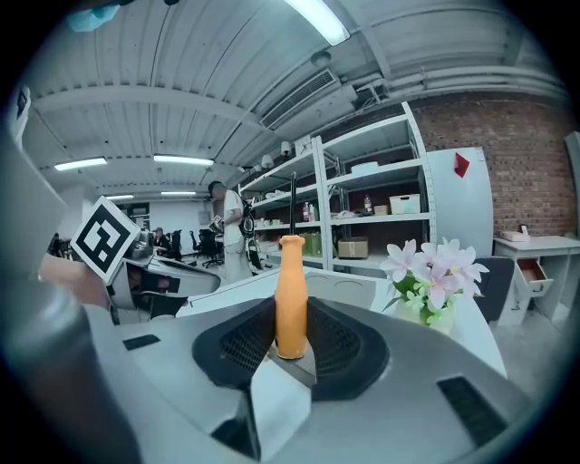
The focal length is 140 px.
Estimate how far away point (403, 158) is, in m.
1.246
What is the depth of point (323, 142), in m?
2.005
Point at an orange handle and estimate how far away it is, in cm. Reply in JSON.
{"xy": [291, 290], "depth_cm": 10.3}
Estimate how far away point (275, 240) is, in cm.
232.3
